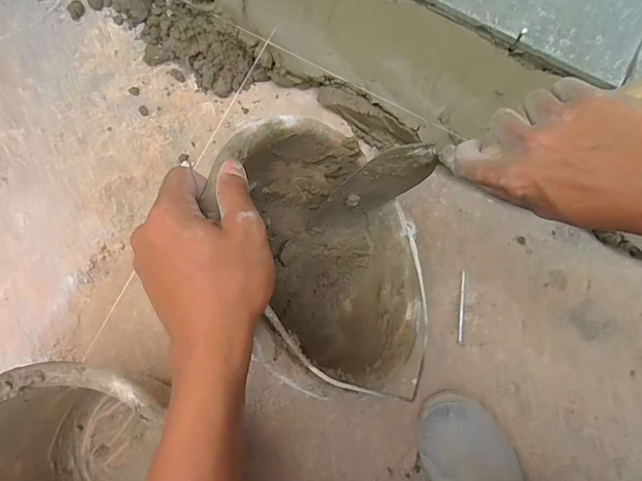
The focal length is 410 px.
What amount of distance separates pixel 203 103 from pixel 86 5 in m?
0.207

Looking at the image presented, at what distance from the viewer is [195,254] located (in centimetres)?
23.6

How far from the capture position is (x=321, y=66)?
0.515m

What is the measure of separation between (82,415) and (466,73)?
64.1cm

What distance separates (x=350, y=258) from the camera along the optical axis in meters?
0.471

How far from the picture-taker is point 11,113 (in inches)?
21.10

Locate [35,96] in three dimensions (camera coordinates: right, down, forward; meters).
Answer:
(-0.385, -0.195, 0.541)

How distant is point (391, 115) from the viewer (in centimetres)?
51.8

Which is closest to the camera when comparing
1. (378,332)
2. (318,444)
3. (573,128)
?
(573,128)

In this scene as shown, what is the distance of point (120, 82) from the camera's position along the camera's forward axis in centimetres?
54.8

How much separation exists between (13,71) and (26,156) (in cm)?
12.1

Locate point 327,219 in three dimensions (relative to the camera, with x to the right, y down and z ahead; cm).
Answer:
(0.6, -2.2, 42.6)

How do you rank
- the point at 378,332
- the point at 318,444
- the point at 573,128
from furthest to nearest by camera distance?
the point at 318,444, the point at 378,332, the point at 573,128

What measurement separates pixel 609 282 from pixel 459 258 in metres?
0.191

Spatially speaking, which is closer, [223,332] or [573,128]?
[223,332]

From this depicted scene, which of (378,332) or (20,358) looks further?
(20,358)

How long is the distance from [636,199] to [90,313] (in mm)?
575

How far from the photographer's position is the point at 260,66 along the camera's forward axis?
0.540 m

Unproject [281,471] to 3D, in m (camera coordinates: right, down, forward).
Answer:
(-0.049, 0.286, 0.500)

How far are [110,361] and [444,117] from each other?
0.528 metres

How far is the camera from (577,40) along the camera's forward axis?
20.06 inches

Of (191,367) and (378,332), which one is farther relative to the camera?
(378,332)

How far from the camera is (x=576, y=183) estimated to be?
0.271m
